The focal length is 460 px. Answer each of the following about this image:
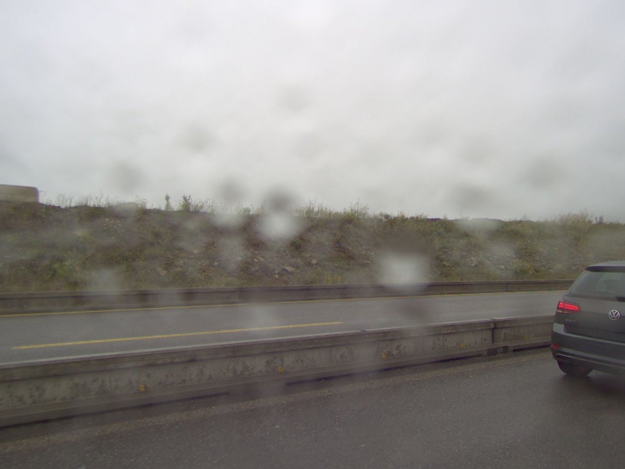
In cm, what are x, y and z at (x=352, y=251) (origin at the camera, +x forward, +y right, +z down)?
(2546, 218, 88)

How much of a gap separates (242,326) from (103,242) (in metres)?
13.5

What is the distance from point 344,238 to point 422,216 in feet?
30.0

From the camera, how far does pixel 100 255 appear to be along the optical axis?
1845 cm

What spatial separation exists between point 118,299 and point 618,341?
33.6 feet

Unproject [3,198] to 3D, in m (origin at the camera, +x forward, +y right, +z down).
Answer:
(19.98, -13.72, -1.54)

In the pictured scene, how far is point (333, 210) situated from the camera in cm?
2837

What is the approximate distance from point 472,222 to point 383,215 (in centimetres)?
884

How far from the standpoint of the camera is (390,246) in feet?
89.5

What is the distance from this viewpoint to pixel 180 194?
960 inches

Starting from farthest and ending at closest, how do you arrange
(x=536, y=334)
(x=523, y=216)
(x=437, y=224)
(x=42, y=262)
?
1. (x=523, y=216)
2. (x=437, y=224)
3. (x=42, y=262)
4. (x=536, y=334)

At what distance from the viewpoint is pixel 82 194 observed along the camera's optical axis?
21.5 m

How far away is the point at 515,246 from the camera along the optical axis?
110 ft

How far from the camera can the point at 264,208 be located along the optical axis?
85.9ft

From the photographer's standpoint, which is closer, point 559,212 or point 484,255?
point 484,255

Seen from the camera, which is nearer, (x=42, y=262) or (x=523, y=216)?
(x=42, y=262)

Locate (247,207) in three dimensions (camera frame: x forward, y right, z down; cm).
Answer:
(2519, -358, -145)

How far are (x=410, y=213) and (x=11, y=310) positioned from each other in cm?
2717

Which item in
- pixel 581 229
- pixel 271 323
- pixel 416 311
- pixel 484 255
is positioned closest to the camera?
pixel 271 323

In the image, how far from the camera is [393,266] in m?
25.7

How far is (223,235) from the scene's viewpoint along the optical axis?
22.5m

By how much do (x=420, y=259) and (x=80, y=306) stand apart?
20160 mm
